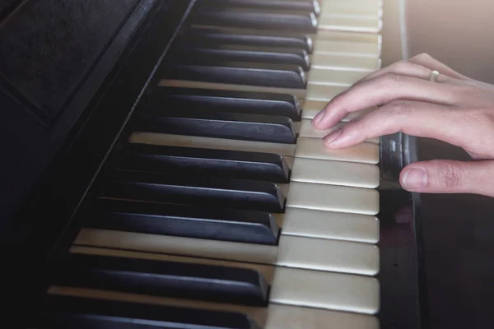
| the yellowed key @ [247, 251] real-world length | 14.7 cm. |
| the white piano key @ [276, 280] measured width | 2.6 cm. |
| the white piano key @ [276, 280] length | 14.5 cm. |
| length (the black piano key @ [162, 278]) | 9.8 cm. |
